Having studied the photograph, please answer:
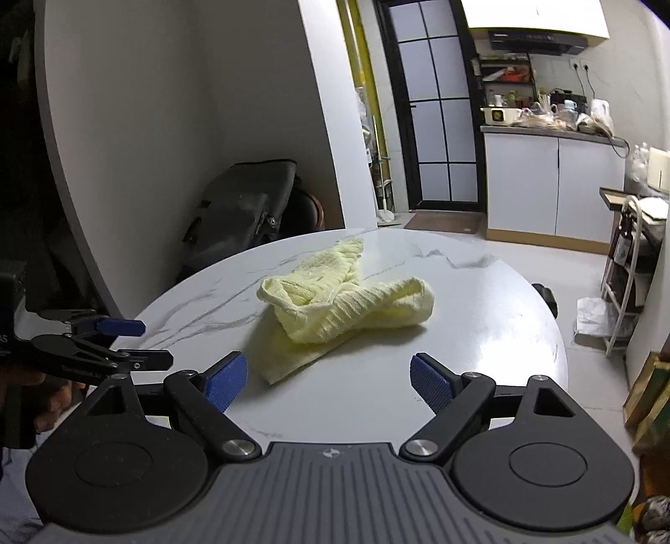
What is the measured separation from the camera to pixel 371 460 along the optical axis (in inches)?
2.08

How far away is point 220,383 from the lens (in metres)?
0.101

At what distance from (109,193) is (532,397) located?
1.029 m

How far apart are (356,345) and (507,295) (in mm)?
182

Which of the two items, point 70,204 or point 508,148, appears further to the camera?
point 508,148

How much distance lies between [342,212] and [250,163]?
1.123ft

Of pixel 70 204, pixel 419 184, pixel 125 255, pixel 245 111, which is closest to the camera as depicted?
pixel 70 204

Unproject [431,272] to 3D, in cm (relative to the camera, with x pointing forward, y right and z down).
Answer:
(38.8, 12.8, -1.5)

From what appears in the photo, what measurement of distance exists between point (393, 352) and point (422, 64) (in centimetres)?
251.4

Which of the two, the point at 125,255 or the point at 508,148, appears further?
the point at 508,148

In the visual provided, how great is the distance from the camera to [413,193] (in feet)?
8.415

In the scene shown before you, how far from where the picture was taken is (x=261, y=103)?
879 millimetres

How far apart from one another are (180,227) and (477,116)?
2.159m

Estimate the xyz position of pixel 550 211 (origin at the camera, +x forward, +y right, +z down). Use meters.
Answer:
(1.580, 1.378, -0.457)

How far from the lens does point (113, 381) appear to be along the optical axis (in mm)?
76

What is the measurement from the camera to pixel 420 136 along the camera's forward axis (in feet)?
7.480

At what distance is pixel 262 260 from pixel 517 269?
5.206ft

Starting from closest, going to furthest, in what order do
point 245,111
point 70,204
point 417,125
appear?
1. point 70,204
2. point 245,111
3. point 417,125

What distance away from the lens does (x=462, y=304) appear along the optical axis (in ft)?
1.047

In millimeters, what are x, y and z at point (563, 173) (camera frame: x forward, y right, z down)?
(1405, 1392, -662)

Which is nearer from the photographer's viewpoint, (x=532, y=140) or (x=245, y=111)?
(x=245, y=111)

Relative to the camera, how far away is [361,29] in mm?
1913

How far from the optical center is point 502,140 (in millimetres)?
1528
